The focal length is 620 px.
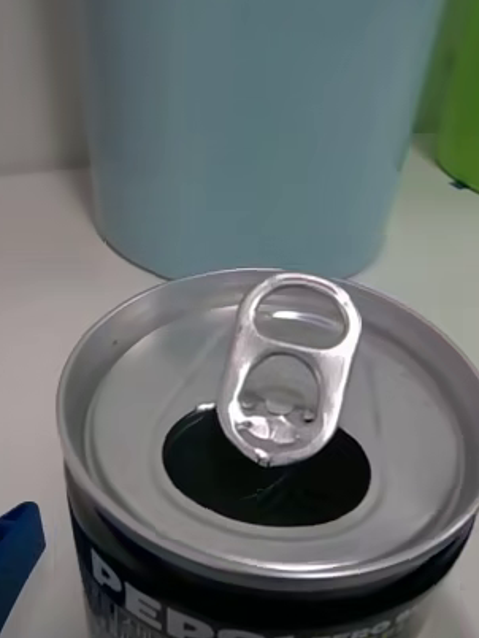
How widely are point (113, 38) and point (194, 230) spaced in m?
0.077

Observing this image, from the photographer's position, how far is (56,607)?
0.156 m

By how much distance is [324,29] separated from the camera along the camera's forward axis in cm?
21.6

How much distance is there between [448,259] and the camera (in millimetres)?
318

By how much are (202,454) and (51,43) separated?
0.319 meters

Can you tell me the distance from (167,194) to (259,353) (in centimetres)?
19.2

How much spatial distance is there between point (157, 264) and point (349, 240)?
0.086 metres

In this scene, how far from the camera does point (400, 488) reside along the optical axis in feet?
0.222

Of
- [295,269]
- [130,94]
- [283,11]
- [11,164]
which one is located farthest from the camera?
[11,164]

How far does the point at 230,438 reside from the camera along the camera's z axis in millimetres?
72

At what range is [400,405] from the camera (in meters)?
0.079

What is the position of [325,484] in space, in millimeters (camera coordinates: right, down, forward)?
(10, 19, 71)

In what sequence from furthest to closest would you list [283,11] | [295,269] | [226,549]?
[295,269]
[283,11]
[226,549]

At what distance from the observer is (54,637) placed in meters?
0.150

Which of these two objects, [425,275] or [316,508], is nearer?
[316,508]

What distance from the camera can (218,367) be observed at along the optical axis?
8.3 centimetres

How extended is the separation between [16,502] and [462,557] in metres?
0.129

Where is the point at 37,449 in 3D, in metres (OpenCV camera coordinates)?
(-0.064, 0.042, 0.200)

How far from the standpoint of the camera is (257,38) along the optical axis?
0.216 meters

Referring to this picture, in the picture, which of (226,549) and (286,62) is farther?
(286,62)

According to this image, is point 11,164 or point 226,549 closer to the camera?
point 226,549

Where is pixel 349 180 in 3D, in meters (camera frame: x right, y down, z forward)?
(0.046, -0.057, 0.258)
